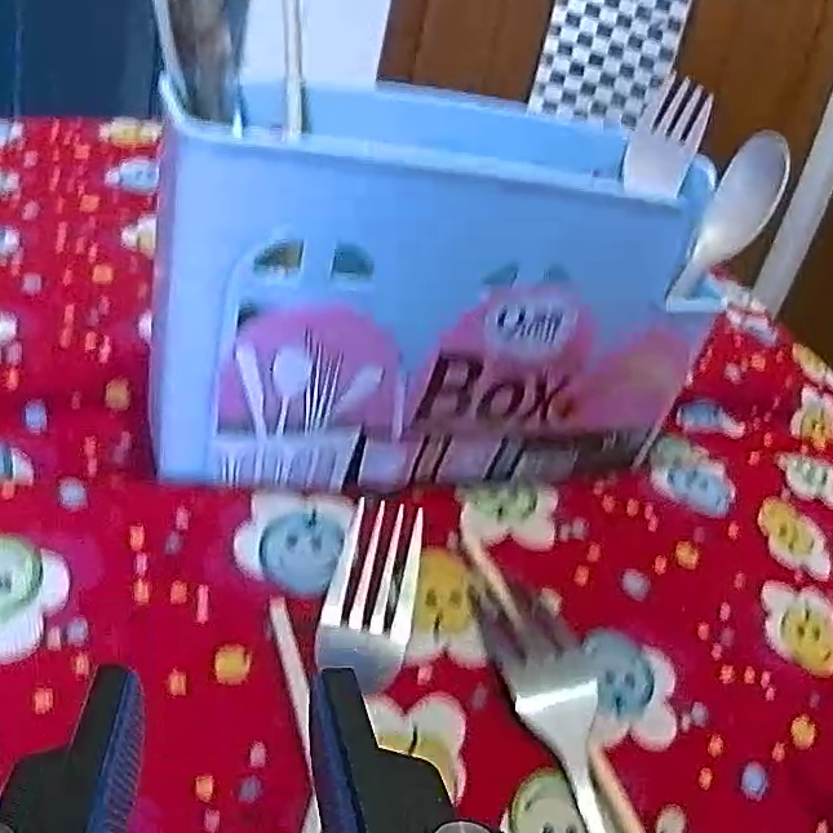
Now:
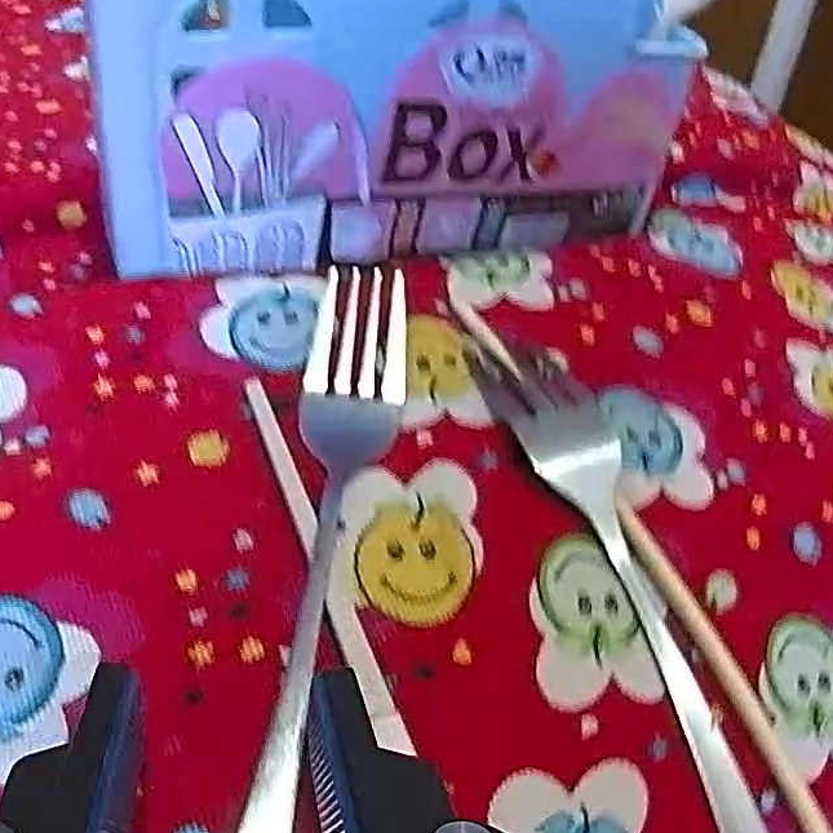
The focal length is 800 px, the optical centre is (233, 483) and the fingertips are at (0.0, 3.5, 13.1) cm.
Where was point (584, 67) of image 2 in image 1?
[614, 324]
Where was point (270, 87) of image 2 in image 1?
[328, 330]
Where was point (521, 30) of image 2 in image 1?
[562, 292]
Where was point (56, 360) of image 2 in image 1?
[98, 556]
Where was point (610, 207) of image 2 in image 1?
[618, 445]
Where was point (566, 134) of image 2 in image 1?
[588, 383]
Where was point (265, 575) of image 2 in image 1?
[274, 789]
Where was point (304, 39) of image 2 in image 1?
[364, 289]
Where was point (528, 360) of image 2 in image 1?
[524, 601]
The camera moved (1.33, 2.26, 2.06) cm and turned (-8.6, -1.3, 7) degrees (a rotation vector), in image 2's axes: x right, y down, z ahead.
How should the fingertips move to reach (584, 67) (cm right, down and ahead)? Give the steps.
Match in image 1: (614, 324)
Lens distortion: too large to triangulate
Depth by eye ~ 18.6 cm
Right of the camera ~ 9.8 cm
Down from the camera ~ -11.6 cm
From the fingertips = (right, down, depth) - fingertips = (9.8, -11.6, 18.6) - (0.0, 3.5, 13.1) = (9.8, -15.1, 5.5) cm
Between the fingers? no
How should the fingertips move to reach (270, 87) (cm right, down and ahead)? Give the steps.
Match in image 1: (328, 330)
Lens distortion: too large to triangulate
Depth by eye ~ 17.6 cm
Right of the camera ~ 0.9 cm
Down from the camera ~ -9.6 cm
From the fingertips = (right, down, depth) - fingertips = (0.9, -9.6, 17.6) - (0.0, 3.5, 13.1) = (0.9, -13.1, 4.5) cm
Between the fingers? no
